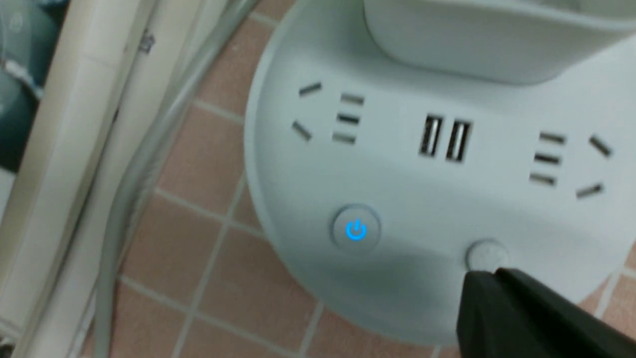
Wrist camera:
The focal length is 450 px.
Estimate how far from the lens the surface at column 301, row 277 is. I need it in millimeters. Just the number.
154
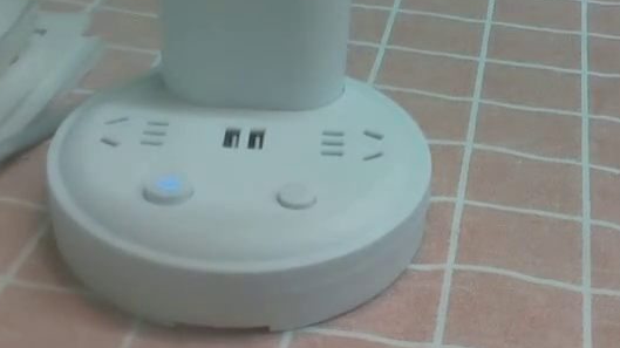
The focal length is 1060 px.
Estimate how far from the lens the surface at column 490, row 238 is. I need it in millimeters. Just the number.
383
